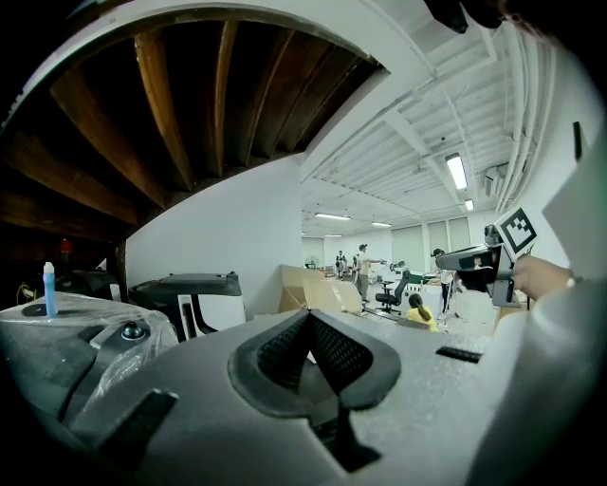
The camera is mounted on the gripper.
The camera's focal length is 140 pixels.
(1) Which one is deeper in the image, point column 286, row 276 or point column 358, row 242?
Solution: Point column 358, row 242
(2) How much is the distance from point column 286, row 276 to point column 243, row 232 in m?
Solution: 0.59 m
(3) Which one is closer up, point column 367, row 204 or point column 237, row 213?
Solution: Point column 237, row 213
